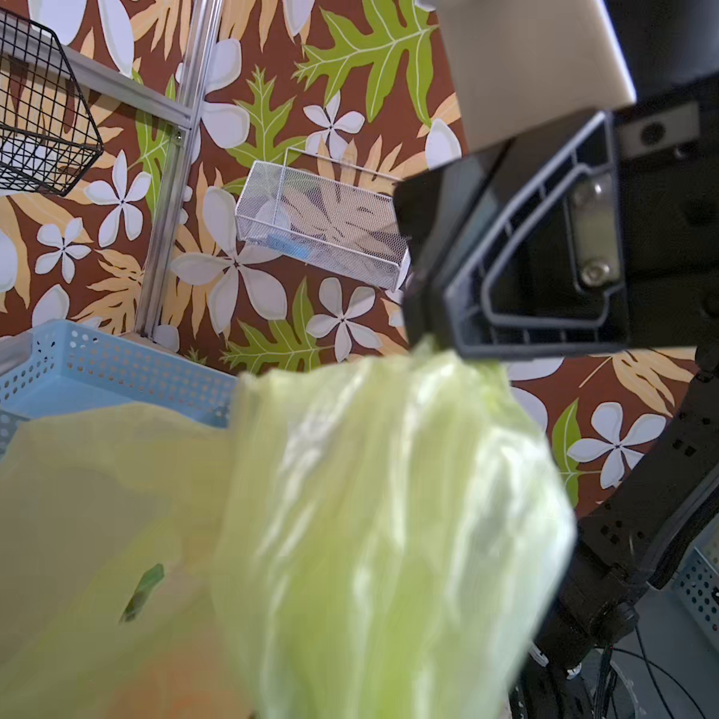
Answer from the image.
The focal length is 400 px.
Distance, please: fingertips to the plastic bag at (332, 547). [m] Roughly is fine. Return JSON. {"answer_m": 0.04}
